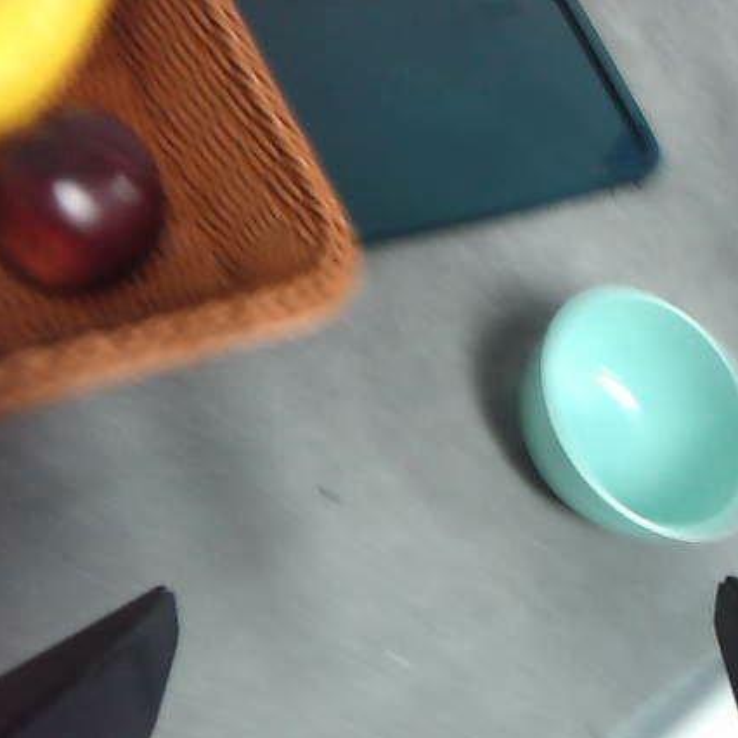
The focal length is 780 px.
**Were the bowl near x=638, y=409 exchanged with an item placed at the very middle of the picture, in which direction, right or left, would the bowl near x=638, y=409 be carried?**
Left.

**If this photo were flipped top-to-bottom, on which side of centre would the bowl near x=638, y=409 be: right or left?**
Right.

**If the image gets a direction arrow showing which way the gripper must move to reach the round glossy dark maroon plum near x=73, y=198, does it point left or right?**
Left.

